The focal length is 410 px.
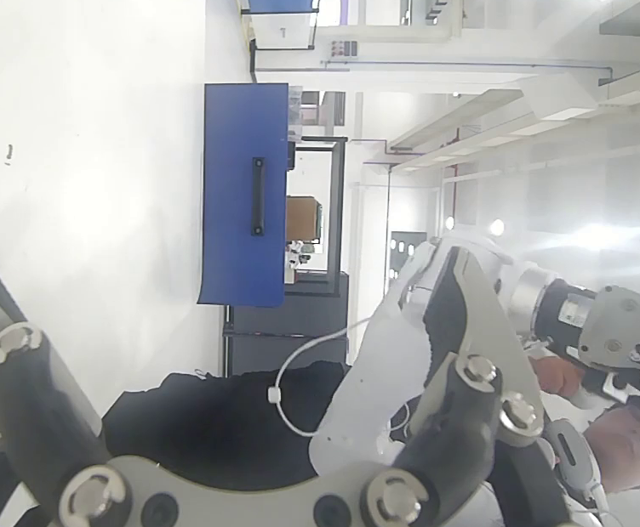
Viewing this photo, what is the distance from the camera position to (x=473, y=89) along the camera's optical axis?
6.132 m

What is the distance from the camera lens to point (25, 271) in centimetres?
21.0

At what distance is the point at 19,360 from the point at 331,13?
279.25 inches

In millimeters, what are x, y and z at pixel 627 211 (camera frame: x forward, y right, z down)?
(5763, 3969, -683)

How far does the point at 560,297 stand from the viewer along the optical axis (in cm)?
41.7

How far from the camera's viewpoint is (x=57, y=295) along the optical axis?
245 millimetres

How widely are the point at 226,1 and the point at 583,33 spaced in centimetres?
464.3

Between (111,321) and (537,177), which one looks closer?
(111,321)

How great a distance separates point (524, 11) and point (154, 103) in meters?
7.081

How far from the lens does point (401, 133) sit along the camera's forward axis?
7979 millimetres

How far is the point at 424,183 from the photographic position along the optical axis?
8.271 m

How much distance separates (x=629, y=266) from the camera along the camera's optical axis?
5.769 m

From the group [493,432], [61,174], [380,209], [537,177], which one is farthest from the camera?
[380,209]

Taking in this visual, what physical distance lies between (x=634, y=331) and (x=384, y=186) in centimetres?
806.2

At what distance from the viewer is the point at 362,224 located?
27.453ft

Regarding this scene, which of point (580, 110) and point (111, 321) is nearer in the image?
point (111, 321)

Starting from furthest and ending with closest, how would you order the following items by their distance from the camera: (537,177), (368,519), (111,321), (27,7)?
(537,177) > (111,321) > (27,7) > (368,519)

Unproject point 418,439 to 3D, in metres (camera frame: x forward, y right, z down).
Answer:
(0.081, 0.018, 0.032)

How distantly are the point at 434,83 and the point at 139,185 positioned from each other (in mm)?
6506

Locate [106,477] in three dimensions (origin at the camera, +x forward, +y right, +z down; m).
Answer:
(0.059, -0.032, 0.033)

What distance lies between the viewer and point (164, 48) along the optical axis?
0.444 m

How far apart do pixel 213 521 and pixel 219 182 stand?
683mm
